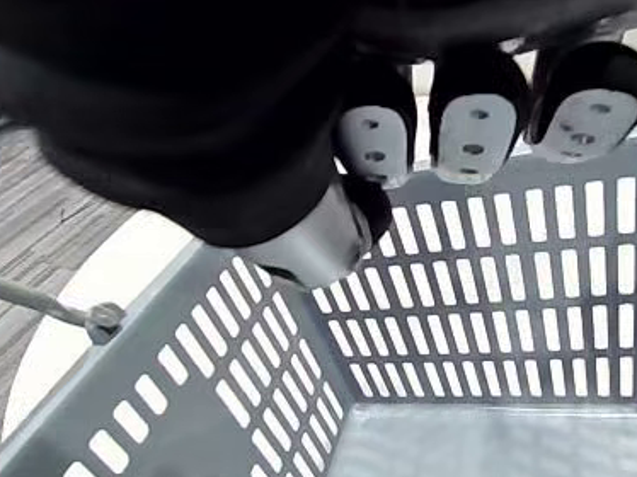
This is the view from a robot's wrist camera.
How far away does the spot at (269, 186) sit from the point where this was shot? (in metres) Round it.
Roughly 0.07 metres
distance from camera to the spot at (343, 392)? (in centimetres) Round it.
Roughly 38 centimetres
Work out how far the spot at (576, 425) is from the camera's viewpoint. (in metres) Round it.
Roughly 0.32 metres
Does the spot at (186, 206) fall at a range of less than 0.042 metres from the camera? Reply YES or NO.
NO
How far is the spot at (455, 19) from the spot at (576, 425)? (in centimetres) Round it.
Roughly 33 centimetres
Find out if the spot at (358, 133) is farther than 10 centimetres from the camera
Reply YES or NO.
NO
